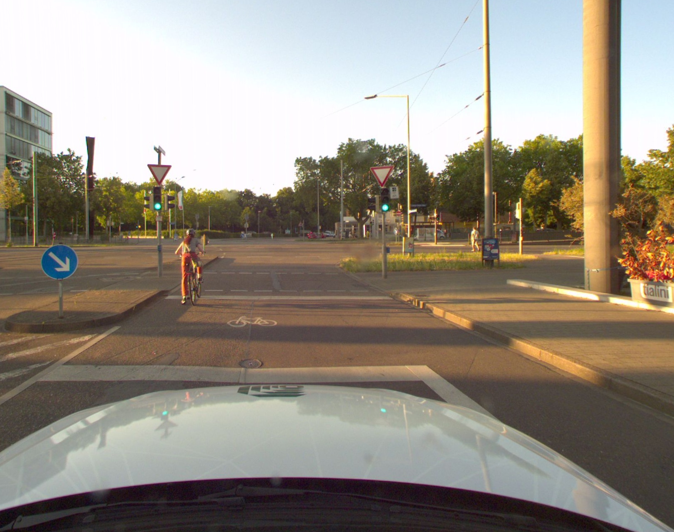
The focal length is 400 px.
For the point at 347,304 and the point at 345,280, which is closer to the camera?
the point at 347,304

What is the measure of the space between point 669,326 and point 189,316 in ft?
25.0

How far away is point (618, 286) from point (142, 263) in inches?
738

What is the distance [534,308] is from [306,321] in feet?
14.1

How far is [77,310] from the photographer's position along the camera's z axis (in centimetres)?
666

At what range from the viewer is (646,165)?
27.1m

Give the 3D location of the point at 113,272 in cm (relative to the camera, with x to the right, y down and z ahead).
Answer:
(-923, 30, 1533)

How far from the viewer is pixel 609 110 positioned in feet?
33.3

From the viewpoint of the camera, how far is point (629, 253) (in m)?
9.10

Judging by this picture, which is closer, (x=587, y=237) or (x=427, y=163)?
(x=587, y=237)

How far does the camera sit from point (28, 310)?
6805 mm

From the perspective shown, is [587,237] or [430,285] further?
[430,285]

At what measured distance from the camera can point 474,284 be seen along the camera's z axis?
40.0 feet

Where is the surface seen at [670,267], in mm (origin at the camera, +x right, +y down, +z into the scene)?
(5548, -29, 8107)

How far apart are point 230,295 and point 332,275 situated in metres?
5.93

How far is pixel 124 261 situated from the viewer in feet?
67.7

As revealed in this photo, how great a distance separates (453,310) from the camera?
26.9 ft

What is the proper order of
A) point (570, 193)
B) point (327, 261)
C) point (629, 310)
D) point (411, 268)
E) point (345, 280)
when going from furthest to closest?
point (327, 261) > point (411, 268) > point (345, 280) > point (570, 193) > point (629, 310)

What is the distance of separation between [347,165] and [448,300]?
56.6 meters

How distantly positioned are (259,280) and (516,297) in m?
7.40

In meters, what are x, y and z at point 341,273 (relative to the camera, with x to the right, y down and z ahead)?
(0.04, 0.25, 16.61)

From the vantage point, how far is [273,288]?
1161cm

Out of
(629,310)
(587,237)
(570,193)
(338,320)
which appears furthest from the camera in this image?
(570,193)
